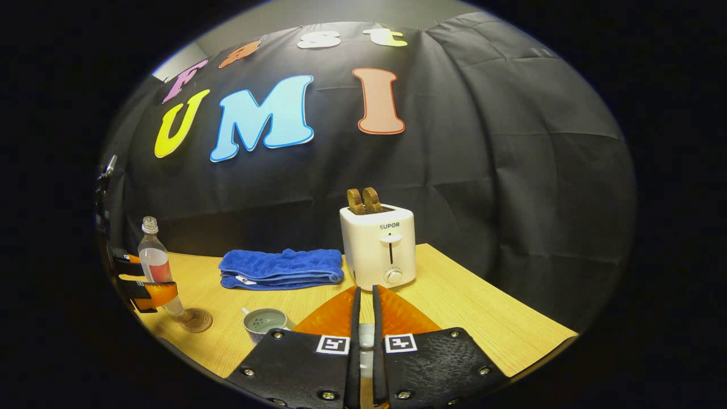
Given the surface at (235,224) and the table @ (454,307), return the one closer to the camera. table @ (454,307)
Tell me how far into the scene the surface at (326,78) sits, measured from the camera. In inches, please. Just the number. 17.9
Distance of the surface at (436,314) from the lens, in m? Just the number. 0.213
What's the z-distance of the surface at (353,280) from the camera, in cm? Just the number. 36.8
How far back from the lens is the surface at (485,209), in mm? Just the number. 465
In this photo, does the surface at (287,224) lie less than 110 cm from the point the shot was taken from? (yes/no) Yes
